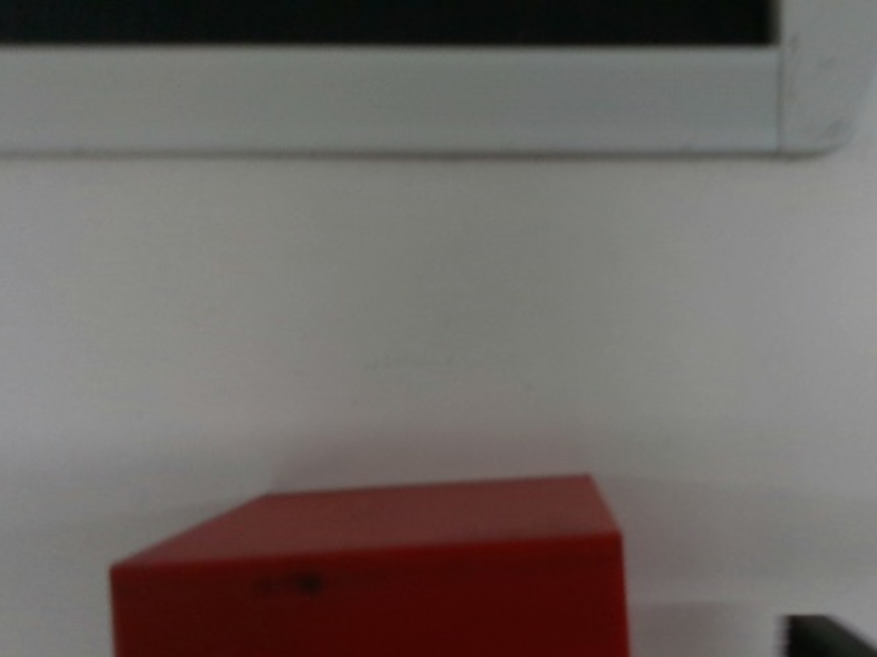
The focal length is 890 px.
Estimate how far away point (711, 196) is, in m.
0.146
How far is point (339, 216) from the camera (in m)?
0.151
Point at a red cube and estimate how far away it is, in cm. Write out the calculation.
Location: (375, 598)
Edges: (111, 593), (624, 593)
Size in pixels = 624 - 111 = 513 px
Physical size ≈ 5.8 cm
Distance from the camera = focal length × physical size / size in pixels = 890 × 5.8 / 513 = 10.1 cm
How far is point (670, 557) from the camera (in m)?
0.149
